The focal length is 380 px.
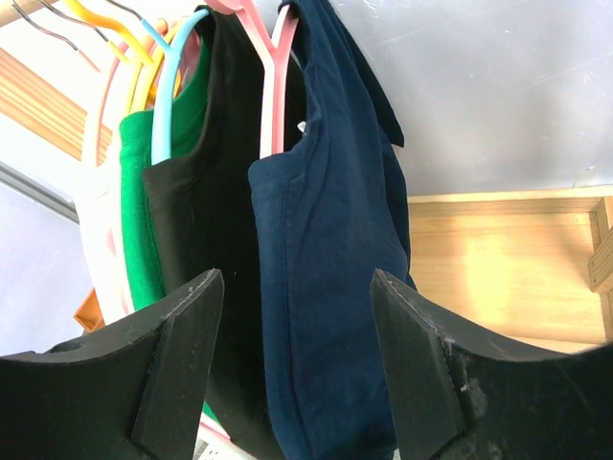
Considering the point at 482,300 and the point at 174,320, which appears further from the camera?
the point at 482,300

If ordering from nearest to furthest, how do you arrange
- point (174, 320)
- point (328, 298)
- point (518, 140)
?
1. point (174, 320)
2. point (328, 298)
3. point (518, 140)

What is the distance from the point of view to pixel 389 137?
518mm

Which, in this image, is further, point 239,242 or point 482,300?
point 482,300

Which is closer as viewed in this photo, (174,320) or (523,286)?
(174,320)

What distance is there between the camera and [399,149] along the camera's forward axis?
0.582m

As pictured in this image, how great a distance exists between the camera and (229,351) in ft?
0.650

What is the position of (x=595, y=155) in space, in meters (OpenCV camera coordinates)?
(0.421, -0.112, 0.532)

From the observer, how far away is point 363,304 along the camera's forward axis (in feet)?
0.829

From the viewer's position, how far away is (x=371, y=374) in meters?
0.236

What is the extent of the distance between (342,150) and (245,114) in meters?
0.083

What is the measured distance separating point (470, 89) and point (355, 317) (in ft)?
1.223

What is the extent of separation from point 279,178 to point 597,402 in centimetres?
16.0

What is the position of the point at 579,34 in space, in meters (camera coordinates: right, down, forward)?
(0.288, -0.206, 0.386)

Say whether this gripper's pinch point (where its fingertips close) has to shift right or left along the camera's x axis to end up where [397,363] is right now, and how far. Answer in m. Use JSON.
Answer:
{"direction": "right", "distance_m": 0.031}

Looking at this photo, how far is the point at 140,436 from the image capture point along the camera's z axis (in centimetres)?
7.6

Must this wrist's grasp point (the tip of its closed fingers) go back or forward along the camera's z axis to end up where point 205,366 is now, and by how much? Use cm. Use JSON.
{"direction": "back", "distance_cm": 2.4}

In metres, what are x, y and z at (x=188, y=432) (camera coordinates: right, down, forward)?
(-0.032, 0.057, 0.107)

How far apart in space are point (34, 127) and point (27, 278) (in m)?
0.637

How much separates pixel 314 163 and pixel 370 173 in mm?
206

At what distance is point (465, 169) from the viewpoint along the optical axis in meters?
0.598

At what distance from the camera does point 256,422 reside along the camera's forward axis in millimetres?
200

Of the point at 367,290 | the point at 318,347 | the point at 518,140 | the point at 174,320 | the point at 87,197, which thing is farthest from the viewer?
the point at 518,140

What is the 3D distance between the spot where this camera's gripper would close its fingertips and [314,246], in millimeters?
72

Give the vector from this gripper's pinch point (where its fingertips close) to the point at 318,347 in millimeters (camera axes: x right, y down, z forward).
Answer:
(11, 38, 37)

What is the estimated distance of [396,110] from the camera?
51.3 cm

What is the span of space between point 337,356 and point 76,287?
934 mm
